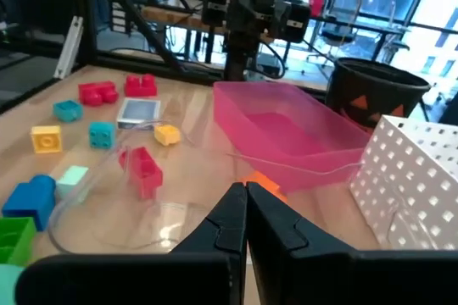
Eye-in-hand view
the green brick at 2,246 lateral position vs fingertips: 19 cm left
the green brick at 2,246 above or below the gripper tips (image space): below
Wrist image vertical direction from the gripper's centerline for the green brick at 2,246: down
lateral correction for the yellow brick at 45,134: left
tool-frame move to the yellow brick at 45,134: 25 cm left, 5 cm down, 25 cm forward
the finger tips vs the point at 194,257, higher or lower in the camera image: higher
